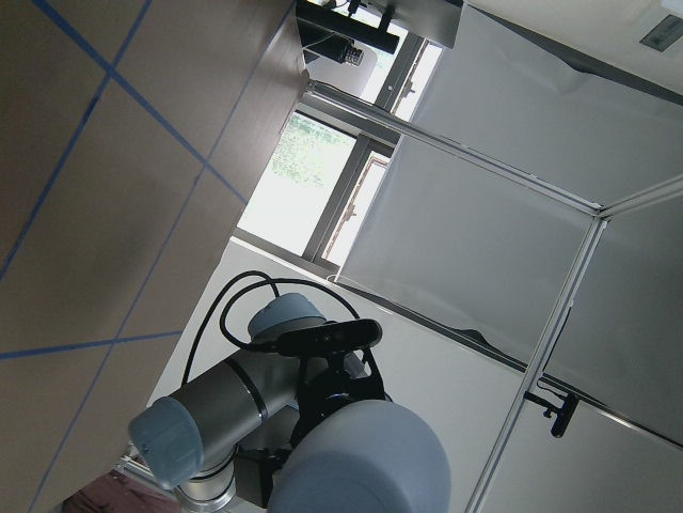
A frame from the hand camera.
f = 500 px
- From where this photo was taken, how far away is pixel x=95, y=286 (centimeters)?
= 81.8
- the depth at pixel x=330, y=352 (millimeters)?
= 430
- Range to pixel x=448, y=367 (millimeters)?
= 2325
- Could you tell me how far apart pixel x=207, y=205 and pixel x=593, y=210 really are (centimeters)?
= 100.8
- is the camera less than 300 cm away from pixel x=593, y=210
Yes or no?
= Yes
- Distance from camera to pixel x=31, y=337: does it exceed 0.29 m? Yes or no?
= Yes
